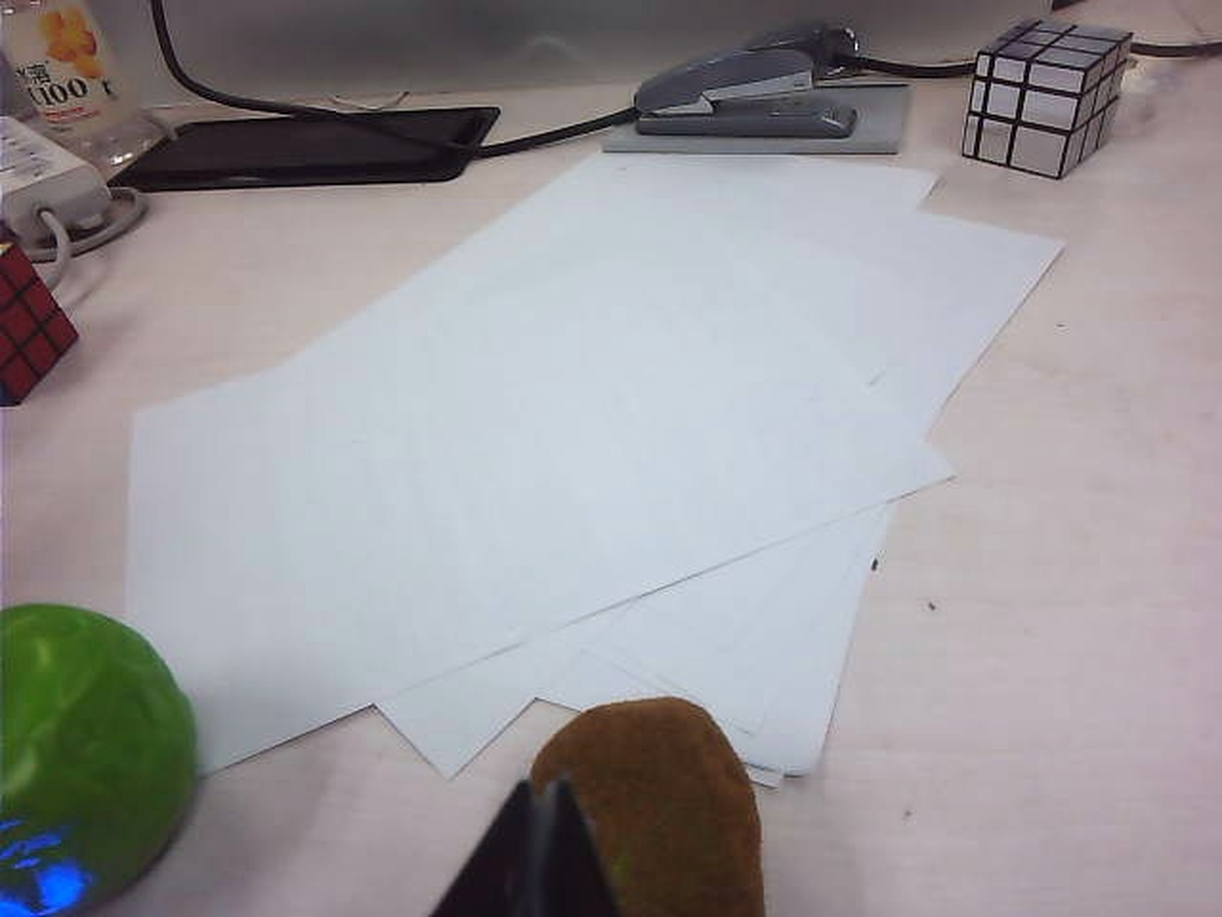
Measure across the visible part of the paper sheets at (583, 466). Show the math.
Physical size ≈ 34.5 cm
Edges: (130, 455), (952, 475)
Apparent size = √((952 - 130)² + (475 - 455)²) = 822 px
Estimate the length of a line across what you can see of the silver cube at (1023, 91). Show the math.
Physical size ≈ 7.9 cm
Edges: (971, 80), (1115, 111)
Apparent size = √((1115 - 971)² + (111 - 80)²) = 147 px
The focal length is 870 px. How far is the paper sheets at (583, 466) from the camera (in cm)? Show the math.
Distance = focal length × physical size / apparent size = 870 × 34.5 / 822 = 36.5 cm
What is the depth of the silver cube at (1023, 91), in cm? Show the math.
Distance = focal length × physical size / apparent size = 870 × 7.9 / 147 = 46.8 cm
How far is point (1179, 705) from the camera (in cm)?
24.4
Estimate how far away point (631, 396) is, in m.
0.373
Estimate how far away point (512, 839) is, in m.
0.084
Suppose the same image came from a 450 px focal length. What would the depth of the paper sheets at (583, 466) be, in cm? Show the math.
Distance = focal length × physical size / apparent size = 450 × 34.5 / 822 = 18.9 cm
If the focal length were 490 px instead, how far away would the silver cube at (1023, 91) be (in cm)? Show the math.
Distance = focal length × physical size / apparent size = 490 × 7.9 / 147 = 26.3 cm
